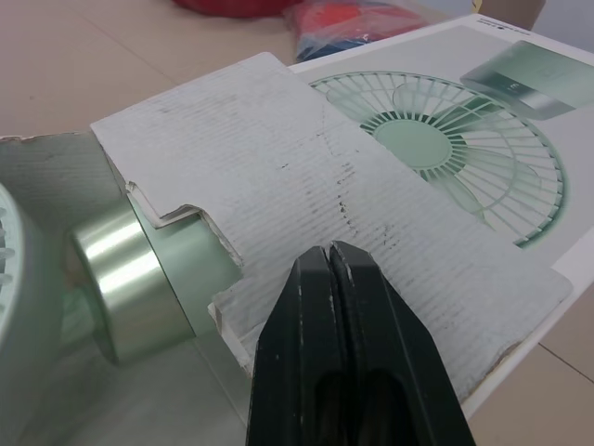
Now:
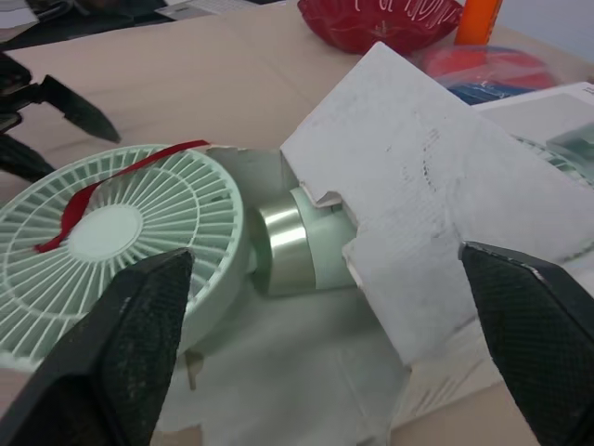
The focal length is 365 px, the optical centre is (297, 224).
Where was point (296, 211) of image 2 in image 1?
[138, 229]
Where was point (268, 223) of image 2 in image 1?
[92, 257]
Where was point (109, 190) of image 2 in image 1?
out of view
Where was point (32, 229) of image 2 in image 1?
out of view
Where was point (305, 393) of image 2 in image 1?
out of view
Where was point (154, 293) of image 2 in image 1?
on the gripper
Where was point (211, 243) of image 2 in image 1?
out of view
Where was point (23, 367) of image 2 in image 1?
out of view
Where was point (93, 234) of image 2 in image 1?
out of view
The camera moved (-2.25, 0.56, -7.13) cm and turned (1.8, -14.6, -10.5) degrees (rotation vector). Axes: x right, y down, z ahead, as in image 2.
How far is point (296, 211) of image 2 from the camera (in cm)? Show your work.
In image 1: (138, 229)
Lens distortion: small
With the camera's turn undone = (138, 229) rotated by (-1.8, 14.6, 10.5) degrees = (240, 221)
Parallax in x = 240 - 296 = -56 px
Pixels from centre = 240 - 297 = -57 px
Depth = (focal length * move right - pixels from centre * move ahead) / parallax = (365 * (-2.25) - (-57) * (-7.13)) / (-56) = (-821.25 - 406.41) / (-56) = -1227.66 / (-56) = 21.9 cm
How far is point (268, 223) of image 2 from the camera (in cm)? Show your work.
In image 1: (92, 257)
Lens distortion: small
With the camera's turn undone = (92, 257) rotated by (-1.8, 14.6, 10.5) degrees = (197, 238)
Parallax in x = 197 - 268 = -71 px
Pixels from centre = 197 - 297 = -100 px
Depth = (focal length * move right - pixels from centre * move ahead) / parallax = (365 * (-2.25) - (-100) * (-7.13)) / (-71) = (-821.25 - 713) / (-71) = -1534.25 / (-71) = 21.6 cm
